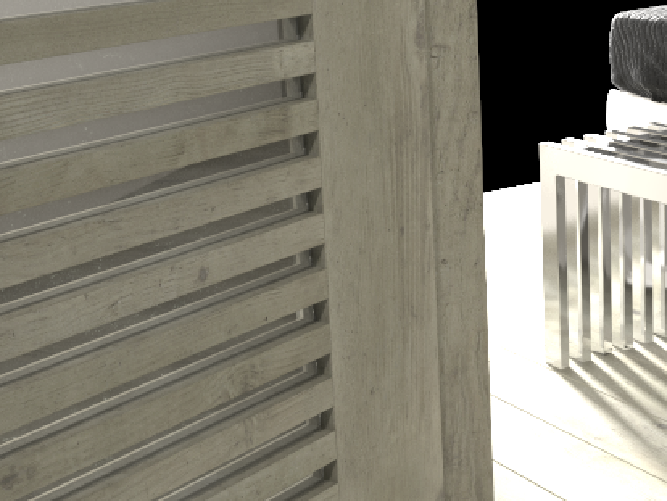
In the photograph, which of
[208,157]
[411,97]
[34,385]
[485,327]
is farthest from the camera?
[485,327]

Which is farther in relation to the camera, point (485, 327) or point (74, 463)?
point (485, 327)

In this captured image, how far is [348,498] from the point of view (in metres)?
1.73

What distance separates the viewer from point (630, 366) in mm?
3447

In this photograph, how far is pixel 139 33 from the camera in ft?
4.51

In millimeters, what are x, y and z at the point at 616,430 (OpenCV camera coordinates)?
(620, 396, 3087)

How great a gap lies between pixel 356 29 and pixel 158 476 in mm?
535

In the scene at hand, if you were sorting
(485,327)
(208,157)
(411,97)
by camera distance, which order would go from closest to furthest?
(208,157) < (411,97) < (485,327)

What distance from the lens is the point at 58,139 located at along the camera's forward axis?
1.35m

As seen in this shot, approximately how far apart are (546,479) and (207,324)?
60.8 inches

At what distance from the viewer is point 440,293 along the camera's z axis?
184 cm

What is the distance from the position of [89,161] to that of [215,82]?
0.17m

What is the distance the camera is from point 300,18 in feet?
5.15

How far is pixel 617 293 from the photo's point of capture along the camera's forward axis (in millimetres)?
3541

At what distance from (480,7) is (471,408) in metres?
3.36

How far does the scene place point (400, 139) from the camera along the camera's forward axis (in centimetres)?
171

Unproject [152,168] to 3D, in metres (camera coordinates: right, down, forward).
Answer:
(-0.18, -0.08, 1.41)

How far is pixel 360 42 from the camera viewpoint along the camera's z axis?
162 cm

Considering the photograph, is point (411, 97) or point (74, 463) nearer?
point (74, 463)

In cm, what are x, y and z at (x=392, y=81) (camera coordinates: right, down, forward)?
(7, -20, 168)

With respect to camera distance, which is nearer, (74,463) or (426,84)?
(74,463)

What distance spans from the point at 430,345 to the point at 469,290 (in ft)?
0.31

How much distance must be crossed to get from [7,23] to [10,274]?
223mm
